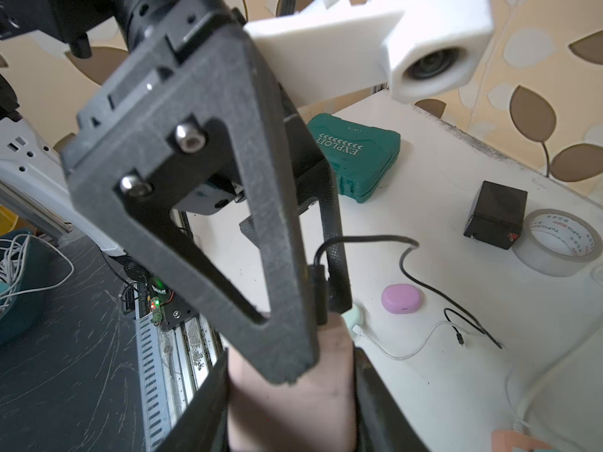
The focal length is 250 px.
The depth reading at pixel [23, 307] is 18in.
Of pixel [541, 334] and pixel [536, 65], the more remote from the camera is pixel [536, 65].
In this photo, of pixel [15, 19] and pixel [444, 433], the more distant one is pixel [444, 433].
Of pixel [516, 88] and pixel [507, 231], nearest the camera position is pixel [507, 231].
